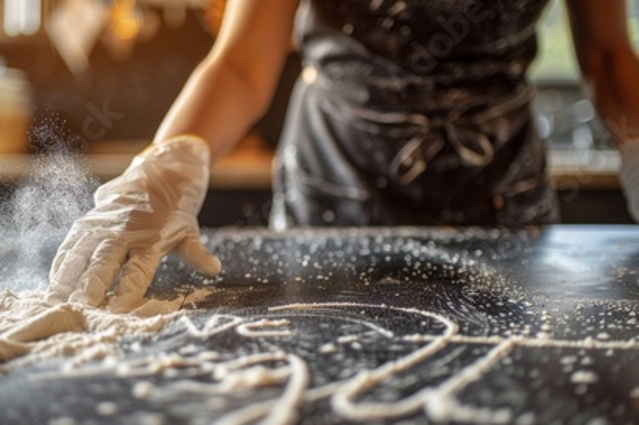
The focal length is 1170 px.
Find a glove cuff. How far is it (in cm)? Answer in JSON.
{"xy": [181, 145], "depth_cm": 125.2}
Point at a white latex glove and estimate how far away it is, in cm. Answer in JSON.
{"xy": [137, 228], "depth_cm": 115.4}
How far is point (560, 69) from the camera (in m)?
2.789
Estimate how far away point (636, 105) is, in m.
1.464
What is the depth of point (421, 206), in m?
1.616
